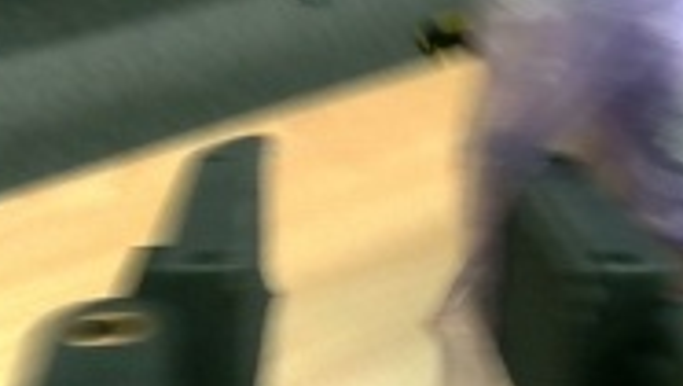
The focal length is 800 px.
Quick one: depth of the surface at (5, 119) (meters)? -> 1.430 meters
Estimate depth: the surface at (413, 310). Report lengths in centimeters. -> 31.1 centimeters
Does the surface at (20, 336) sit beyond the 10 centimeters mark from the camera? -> yes
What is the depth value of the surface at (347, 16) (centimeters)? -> 177.2 centimeters
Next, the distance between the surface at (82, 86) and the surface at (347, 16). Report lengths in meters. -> 0.598 meters
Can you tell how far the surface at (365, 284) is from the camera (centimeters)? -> 32.1 centimeters
